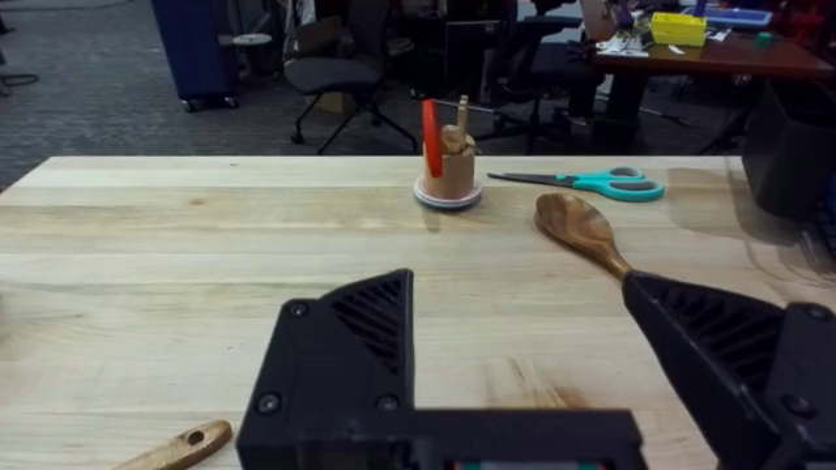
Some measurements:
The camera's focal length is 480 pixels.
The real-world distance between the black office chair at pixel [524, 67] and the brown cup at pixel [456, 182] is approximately 177.6 cm.
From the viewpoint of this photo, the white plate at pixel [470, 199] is 54.5 cm away.
